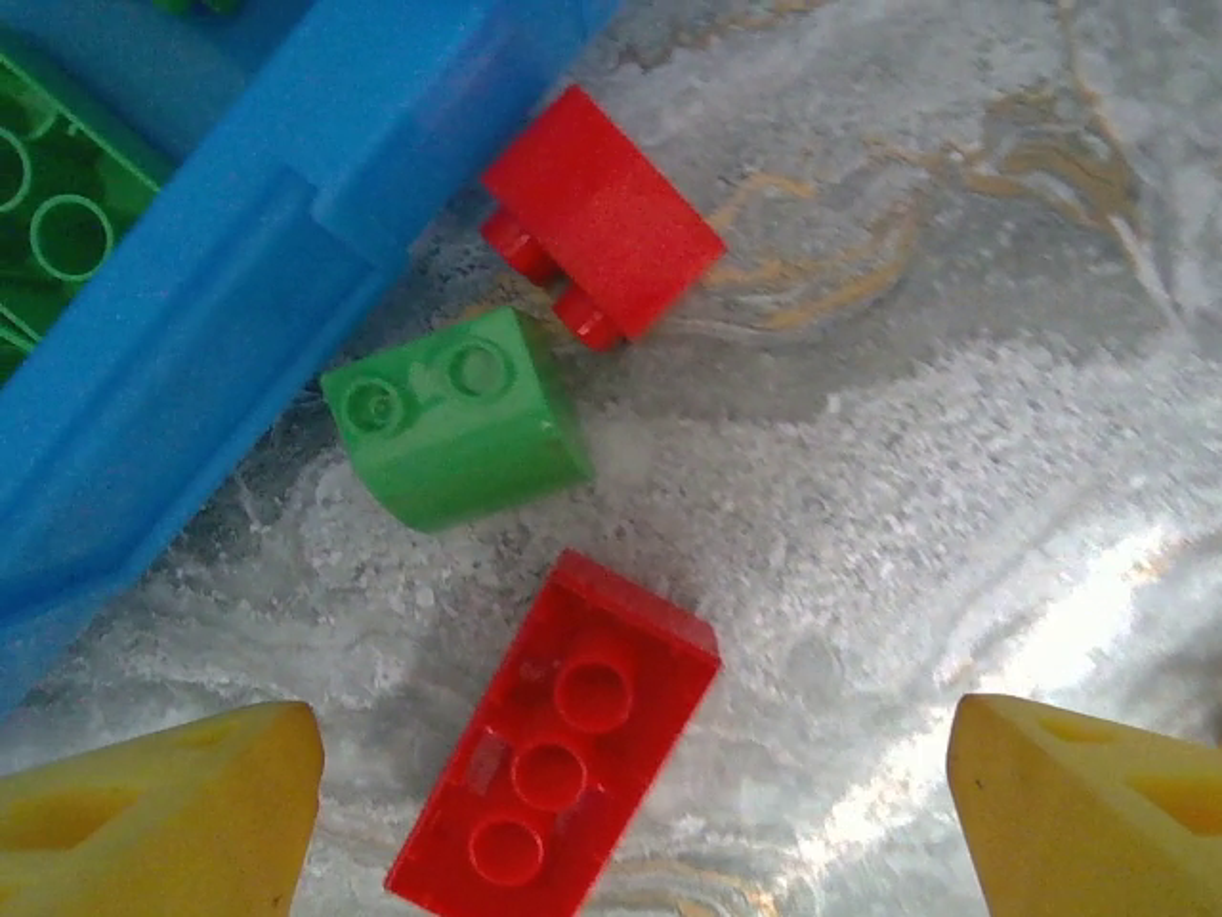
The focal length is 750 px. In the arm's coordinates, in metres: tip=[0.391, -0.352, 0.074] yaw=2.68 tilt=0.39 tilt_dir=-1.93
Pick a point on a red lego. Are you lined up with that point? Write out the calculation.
Red lego: pixel (554, 763)
Spot straight below the gripper: (639, 655)
Offset right in the image ≈ -0.015 m
Offset up in the image ≈ -0.017 m
Image right, in the arm's axes = (cos(yaw), sin(yaw)) = (cos(2.68), sin(2.68)) = (-0.895, 0.445)
Image up, in the arm's axes = (-sin(yaw), cos(yaw)) = (-0.445, -0.895)
Move = offset right × image right + offset up × image up = -0.015 × (-0.895, 0.445) + (-0.017) × (-0.445, -0.895) = (0.021, 0.009) m
Target = tip + move = (0.391, -0.352) + (0.021, 0.009) = (0.412, -0.343) m
Length of the move = √(0.021² + 0.009²) = 0.023 m
Lined up (within 0.02 m)? 0.023 ≥ 0.02, so no
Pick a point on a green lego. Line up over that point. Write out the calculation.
Green lego: pixel (459, 419)
Spot straight below the gripper: (639, 655)
Offset right in the image ≈ -0.027 m
Offset up in the image ≈ 0.040 m
Image right, in the arm's axes = (cos(yaw), sin(yaw)) = (cos(2.68), sin(2.68)) = (-0.895, 0.445)
Image up, in the arm's axes = (-sin(yaw), cos(yaw)) = (-0.445, -0.895)
Move = offset right × image right + offset up × image up = -0.027 × (-0.895, 0.445) + 0.040 × (-0.445, -0.895) = (0.006, -0.048) m
Target = tip + move = (0.391, -0.352) + (0.006, -0.048) = (0.397, -0.400) m
Length of the move = √(0.006² + (-0.048)²) = 0.048 m
Lined up to begin with (within 0.02 m)? 0.048 ≥ 0.02, so no
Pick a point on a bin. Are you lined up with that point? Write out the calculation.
Bin: pixel (191, 365)
Spot straight below the gripper: (639, 655)
Offset right in the image ≈ -0.054 m
Offset up in the image ≈ 0.047 m
Image right, in the arm's axes = (cos(yaw), sin(yaw)) = (cos(2.68), sin(2.68)) = (-0.895, 0.445)
Image up, in the arm's axes = (-sin(yaw), cos(yaw)) = (-0.445, -0.895)
Move = offset right × image right + offset up × image up = -0.054 × (-0.895, 0.445) + 0.047 × (-0.445, -0.895) = (0.027, -0.066) m
Target = tip + move = (0.391, -0.352) + (0.027, -0.066) = (0.418, -0.418) m
Length of the move = √(0.027² + (-0.066)²) = 0.071 m
Lined up (within 0.02 m)? 0.071 ≥ 0.02, so no
